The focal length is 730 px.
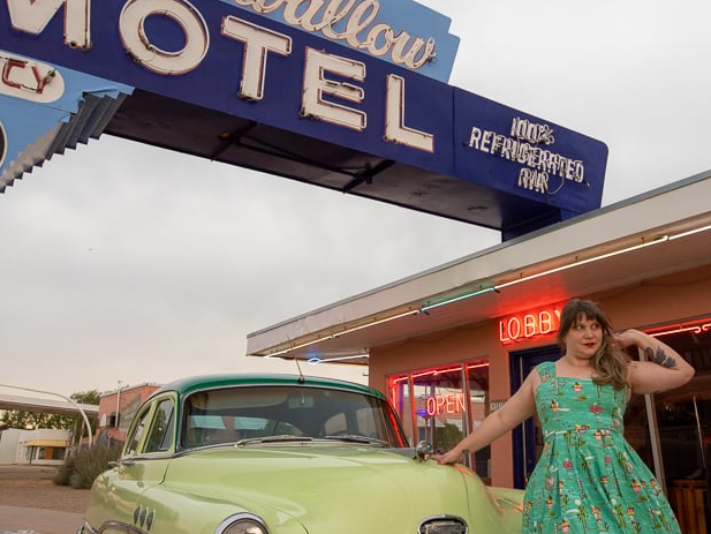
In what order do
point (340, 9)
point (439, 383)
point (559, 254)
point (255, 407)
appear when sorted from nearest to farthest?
1. point (255, 407)
2. point (559, 254)
3. point (340, 9)
4. point (439, 383)

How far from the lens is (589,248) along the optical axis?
19.8 ft

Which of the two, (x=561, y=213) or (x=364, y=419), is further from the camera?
(x=561, y=213)

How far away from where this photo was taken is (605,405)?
2958 mm

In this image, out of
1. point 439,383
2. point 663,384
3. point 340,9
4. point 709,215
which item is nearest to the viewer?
point 663,384

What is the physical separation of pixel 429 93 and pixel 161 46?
2747mm

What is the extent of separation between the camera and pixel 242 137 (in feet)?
21.6

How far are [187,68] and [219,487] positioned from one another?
3765 millimetres

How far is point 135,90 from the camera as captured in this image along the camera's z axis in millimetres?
5739

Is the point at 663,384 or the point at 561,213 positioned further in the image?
the point at 561,213

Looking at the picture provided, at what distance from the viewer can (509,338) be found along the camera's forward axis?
8.59m

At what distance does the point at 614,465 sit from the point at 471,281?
178 inches

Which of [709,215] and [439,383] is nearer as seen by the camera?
[709,215]

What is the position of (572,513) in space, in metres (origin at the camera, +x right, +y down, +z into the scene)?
(0.83, 0.93, 2.78)

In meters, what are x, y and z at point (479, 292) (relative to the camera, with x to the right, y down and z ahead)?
(1.32, 0.25, 7.57)

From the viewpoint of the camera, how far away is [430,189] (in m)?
7.69

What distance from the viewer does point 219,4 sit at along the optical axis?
627cm

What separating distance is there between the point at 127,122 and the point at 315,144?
163 cm

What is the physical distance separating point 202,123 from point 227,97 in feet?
1.32

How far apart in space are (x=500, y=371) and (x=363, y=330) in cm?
211

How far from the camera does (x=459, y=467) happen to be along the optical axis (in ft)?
11.4

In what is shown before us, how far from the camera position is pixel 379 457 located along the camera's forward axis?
3.58 meters

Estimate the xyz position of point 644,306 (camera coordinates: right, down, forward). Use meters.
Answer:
(2.87, 0.38, 7.04)
